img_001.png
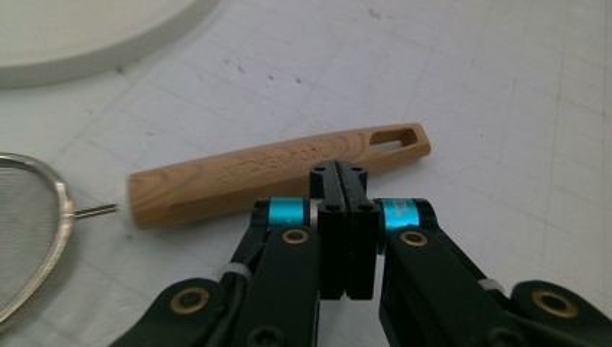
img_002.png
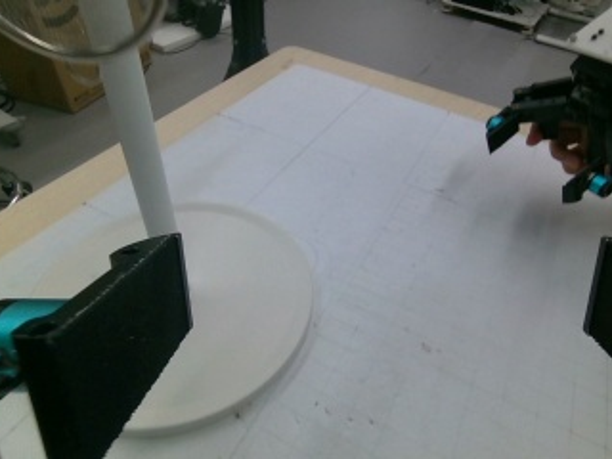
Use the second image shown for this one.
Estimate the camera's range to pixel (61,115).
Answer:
172.1cm.
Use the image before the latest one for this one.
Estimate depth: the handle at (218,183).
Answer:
11.0cm.
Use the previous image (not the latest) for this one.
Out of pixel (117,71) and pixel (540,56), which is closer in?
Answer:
Pixel (117,71).
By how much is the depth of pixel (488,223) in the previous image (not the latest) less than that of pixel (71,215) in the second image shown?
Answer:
27.2cm.
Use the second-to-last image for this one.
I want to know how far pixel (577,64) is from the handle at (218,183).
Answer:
22.0cm.
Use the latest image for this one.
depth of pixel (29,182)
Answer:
142.8cm.
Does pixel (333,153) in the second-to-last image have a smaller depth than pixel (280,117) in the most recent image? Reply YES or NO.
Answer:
YES.
